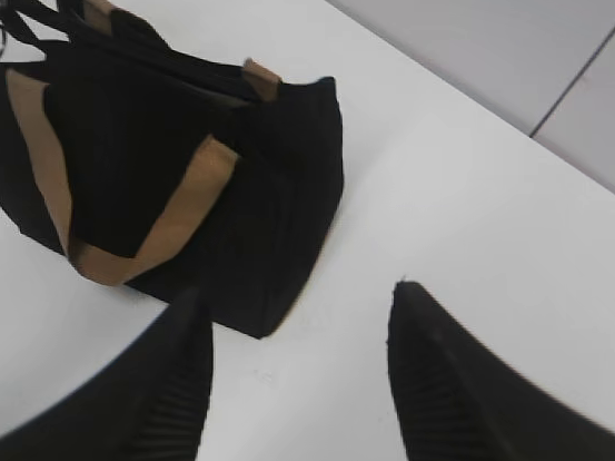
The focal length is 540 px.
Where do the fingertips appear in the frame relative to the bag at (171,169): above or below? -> below
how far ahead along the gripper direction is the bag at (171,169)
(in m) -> 0.227 m
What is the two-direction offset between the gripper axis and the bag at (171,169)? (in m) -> 0.079 m left, then 0.043 m down
